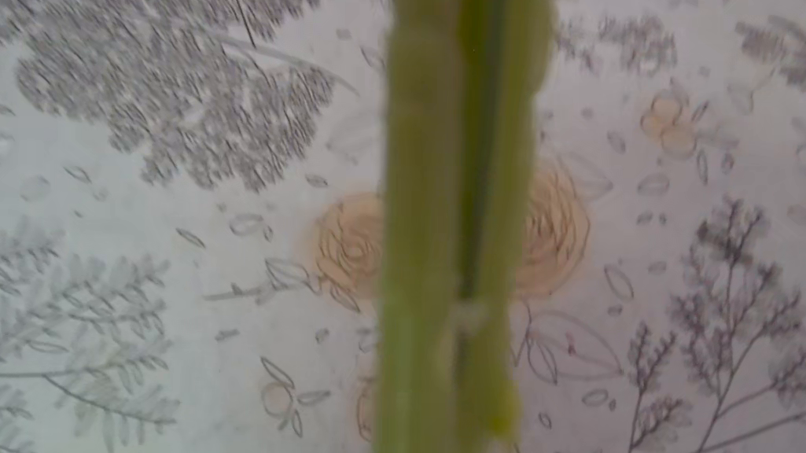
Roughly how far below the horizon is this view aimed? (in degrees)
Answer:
79 degrees
